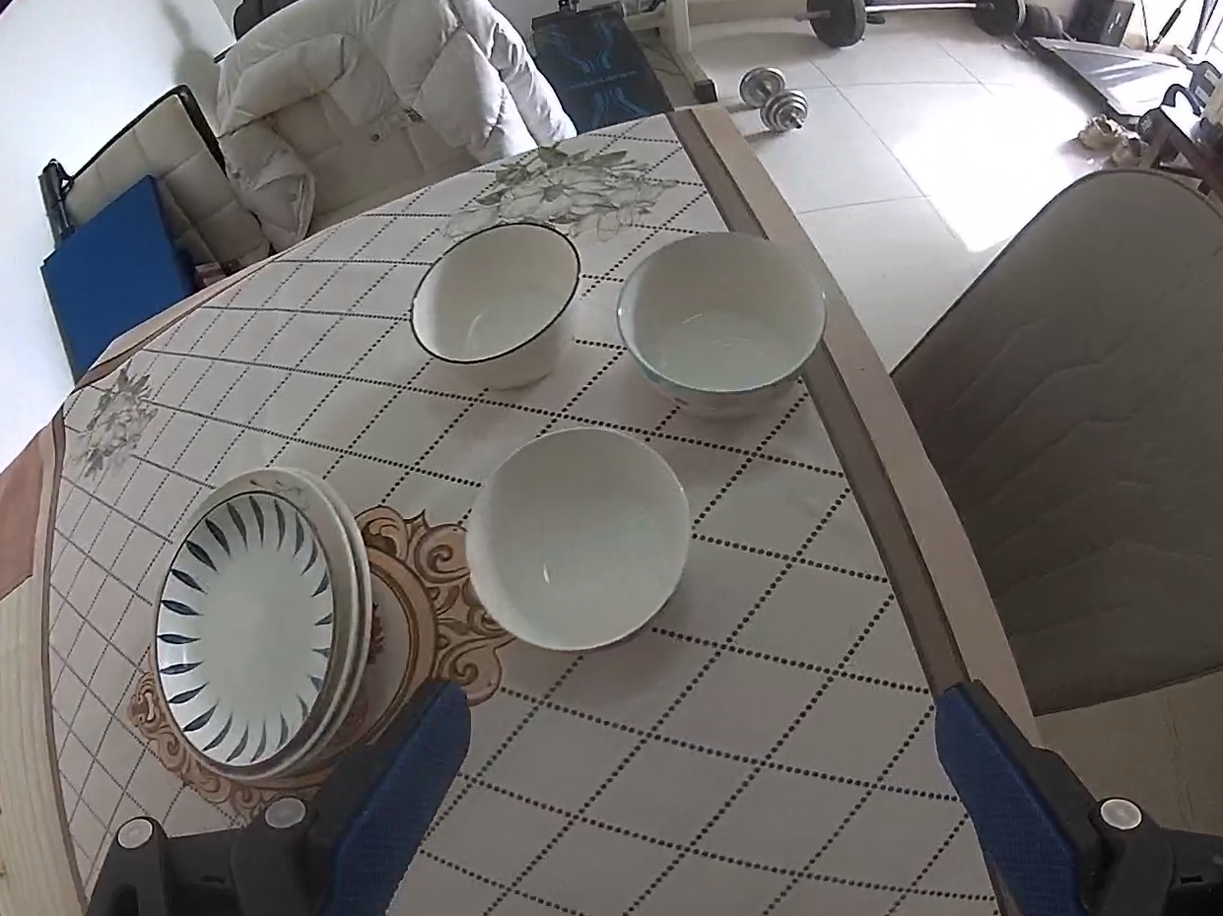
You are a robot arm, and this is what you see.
Do you think the plain white bowl at (489,310) or the cloth at (401,39) is closer to the camera? Format: JSON
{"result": "plain white bowl"}
What width must the gripper clear to close on the plain white dish at (718,315) (inches)? Format: JSON
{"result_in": 4.5}
